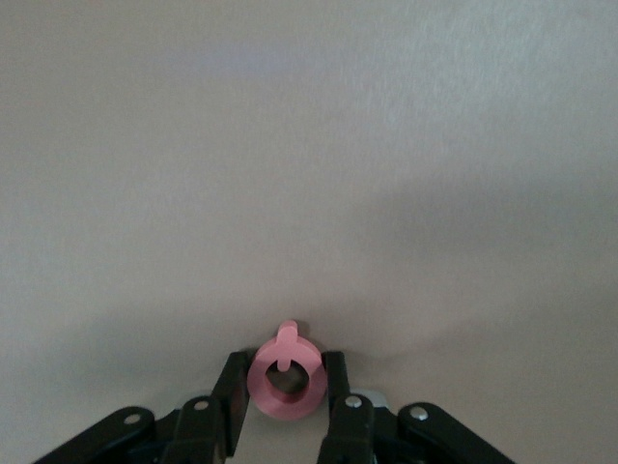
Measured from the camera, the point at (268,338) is 16.0 centimeters away.
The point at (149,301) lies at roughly 16.3 centimeters from the camera.
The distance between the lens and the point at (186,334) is 16.3 centimeters.
